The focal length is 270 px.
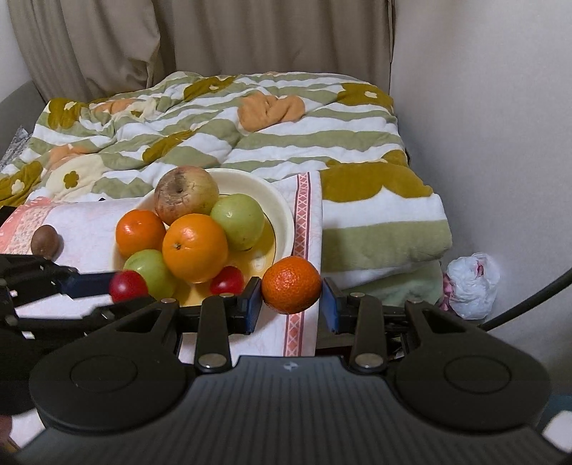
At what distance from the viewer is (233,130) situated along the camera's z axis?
73.8 centimetres

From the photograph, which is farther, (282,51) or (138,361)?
(282,51)

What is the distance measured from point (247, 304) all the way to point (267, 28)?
4.353ft

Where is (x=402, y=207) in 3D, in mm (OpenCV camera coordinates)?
(188, -24, 415)

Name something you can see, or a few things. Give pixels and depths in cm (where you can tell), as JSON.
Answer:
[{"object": "crumpled white bag", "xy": [472, 284], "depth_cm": 49.0}, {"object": "brown kiwi-like fruit", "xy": [45, 241]}, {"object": "cream bowl", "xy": [275, 204], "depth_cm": 27.9}, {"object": "green-striped flowered blanket", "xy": [250, 136], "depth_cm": 76.3}, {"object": "wrinkled apple", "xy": [186, 194], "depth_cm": 25.0}, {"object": "mandarin", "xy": [291, 284], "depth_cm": 12.7}]

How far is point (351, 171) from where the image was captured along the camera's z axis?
1.600ft

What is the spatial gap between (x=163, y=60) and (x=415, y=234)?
55.74 inches

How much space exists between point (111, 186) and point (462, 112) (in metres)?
1.009

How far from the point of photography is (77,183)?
674mm

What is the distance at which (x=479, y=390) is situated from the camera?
0.125ft

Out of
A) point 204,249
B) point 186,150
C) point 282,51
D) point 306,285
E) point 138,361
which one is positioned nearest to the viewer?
point 138,361

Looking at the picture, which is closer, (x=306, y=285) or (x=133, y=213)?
(x=306, y=285)

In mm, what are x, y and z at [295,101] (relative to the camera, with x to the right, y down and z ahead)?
(18, -394, 814)

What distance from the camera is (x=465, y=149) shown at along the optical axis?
0.585 m

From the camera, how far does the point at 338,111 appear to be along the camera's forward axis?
80.1cm

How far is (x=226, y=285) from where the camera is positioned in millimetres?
220

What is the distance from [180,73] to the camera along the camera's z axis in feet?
3.686

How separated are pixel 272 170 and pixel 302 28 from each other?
92.9 centimetres
